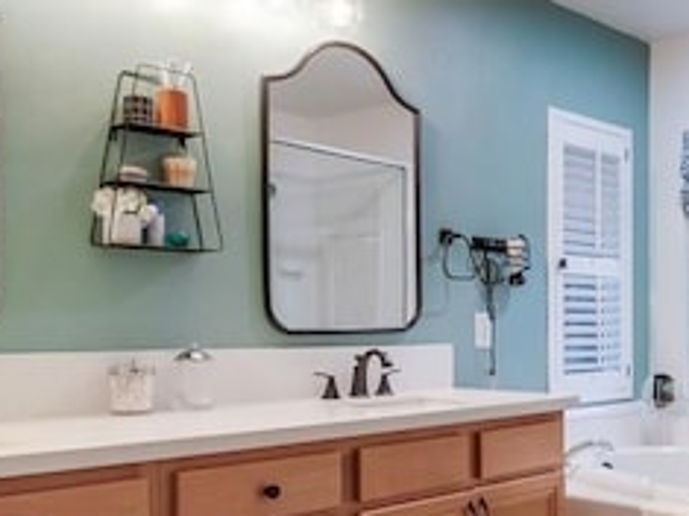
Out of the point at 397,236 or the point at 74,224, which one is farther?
the point at 397,236

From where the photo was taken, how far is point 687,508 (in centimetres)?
246

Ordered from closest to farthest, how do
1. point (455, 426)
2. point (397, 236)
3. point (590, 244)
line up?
point (455, 426), point (397, 236), point (590, 244)

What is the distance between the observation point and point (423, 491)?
219 centimetres

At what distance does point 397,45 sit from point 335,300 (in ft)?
2.97

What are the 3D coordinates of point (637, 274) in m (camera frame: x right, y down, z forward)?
(1.35, 0.07, 3.91)

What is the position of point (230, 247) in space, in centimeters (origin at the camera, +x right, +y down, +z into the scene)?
(-30, -2, 264)

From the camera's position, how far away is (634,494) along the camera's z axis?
2641mm

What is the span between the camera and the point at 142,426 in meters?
2.04

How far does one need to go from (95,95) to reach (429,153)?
3.74ft

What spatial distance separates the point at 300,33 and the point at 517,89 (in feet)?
3.28

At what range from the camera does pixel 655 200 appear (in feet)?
13.0

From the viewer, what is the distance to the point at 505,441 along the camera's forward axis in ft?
7.85

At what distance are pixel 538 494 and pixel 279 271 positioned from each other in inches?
39.3

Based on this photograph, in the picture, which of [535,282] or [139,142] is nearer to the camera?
[139,142]

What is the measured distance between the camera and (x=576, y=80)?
3.69 metres

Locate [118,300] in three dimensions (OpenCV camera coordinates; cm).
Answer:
(-55, 12, 243)

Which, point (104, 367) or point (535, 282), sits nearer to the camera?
point (104, 367)

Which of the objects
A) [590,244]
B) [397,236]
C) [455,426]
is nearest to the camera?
[455,426]

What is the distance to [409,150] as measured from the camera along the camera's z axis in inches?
121

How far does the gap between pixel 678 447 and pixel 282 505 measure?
7.78 ft

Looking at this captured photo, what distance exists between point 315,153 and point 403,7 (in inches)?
26.1

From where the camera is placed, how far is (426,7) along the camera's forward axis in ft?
10.4
